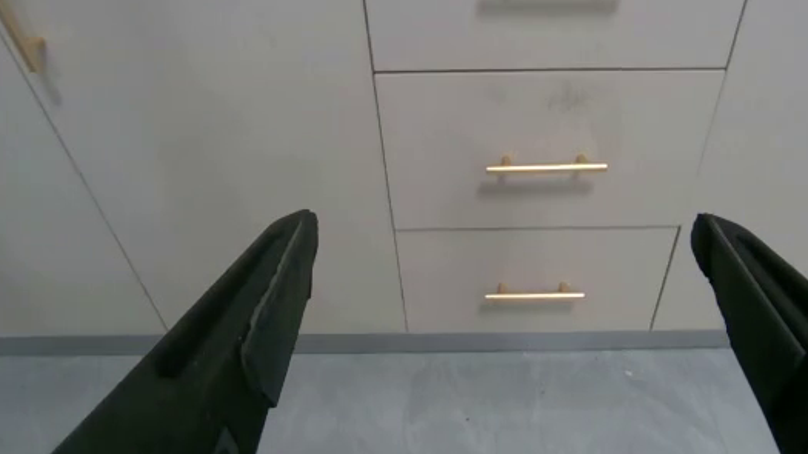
Because of the brass bar handle, which side of the frame is the risky lane, right or left? Answer: Right
Moving sideways, through which edge could the drawer seen at [608, 263] leave the frame only after the longer trip: right or left? Answer: Left
If the gripper is at the image centre, which way, right or left, must it move in the image to reach the brass bar handle? Answer: Right
